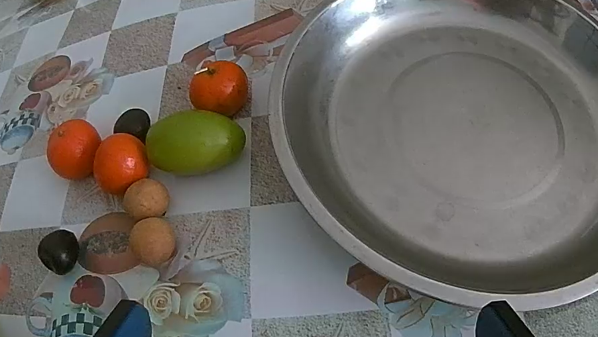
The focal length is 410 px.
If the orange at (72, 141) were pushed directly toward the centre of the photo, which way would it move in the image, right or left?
Right
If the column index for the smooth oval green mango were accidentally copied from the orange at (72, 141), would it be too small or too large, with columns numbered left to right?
Too small
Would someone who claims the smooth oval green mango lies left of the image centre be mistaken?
No
